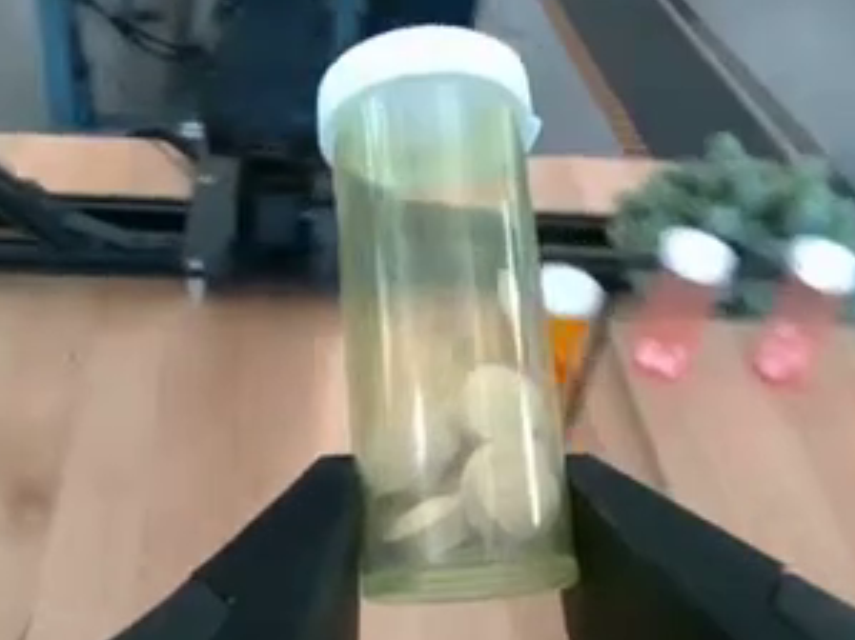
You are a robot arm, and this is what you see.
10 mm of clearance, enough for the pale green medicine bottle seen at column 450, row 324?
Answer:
No.
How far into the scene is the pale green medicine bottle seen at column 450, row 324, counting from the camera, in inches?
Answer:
It's 4.0 in away.
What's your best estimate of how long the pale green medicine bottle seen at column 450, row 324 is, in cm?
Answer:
I'd say 6.6 cm.
